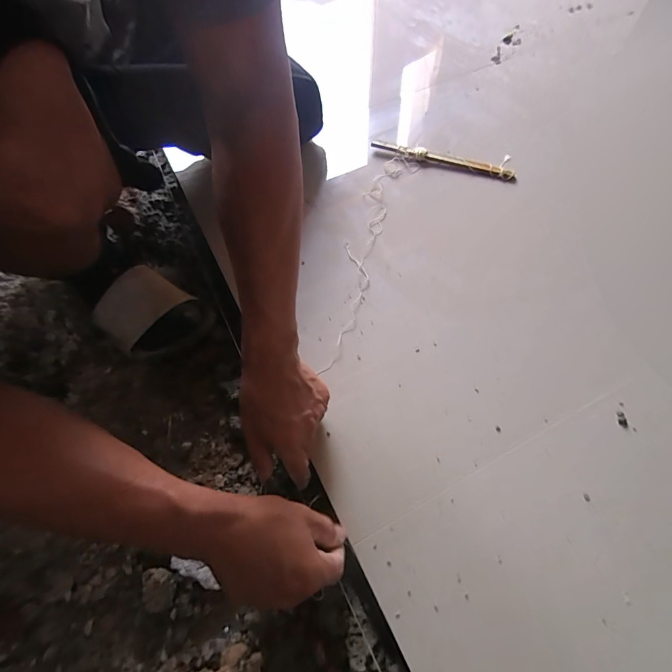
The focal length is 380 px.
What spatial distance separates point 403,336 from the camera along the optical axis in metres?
0.449

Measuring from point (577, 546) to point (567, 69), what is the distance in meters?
0.841

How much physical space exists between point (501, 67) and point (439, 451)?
2.477 feet

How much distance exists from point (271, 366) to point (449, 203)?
0.393 metres

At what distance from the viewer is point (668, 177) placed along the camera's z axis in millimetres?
783

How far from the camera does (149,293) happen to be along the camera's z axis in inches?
18.79

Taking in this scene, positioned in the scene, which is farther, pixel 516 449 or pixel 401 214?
pixel 401 214

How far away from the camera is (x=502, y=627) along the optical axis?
30.8 centimetres

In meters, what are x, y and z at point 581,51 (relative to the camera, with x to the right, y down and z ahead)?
(0.495, -0.572, 0.761)

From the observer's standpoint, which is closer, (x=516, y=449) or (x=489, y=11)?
(x=516, y=449)

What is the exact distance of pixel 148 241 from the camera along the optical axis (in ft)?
1.942

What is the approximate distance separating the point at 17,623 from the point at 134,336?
289 millimetres

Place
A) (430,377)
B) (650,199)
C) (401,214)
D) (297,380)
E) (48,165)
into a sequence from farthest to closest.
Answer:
(650,199) → (401,214) → (430,377) → (297,380) → (48,165)

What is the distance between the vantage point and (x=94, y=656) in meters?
0.319

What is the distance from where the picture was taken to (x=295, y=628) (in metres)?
0.325

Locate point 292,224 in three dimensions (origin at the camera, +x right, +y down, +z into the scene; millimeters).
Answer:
(-37, -95, 321)

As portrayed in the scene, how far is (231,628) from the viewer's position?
1.087 feet

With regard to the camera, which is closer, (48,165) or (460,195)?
(48,165)

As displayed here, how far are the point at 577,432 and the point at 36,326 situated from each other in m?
0.679

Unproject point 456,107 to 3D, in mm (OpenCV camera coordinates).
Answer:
(218, -414, 687)

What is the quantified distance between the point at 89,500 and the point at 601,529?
412 mm

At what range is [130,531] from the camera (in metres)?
0.258

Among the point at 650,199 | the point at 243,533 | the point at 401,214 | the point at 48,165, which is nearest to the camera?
the point at 48,165
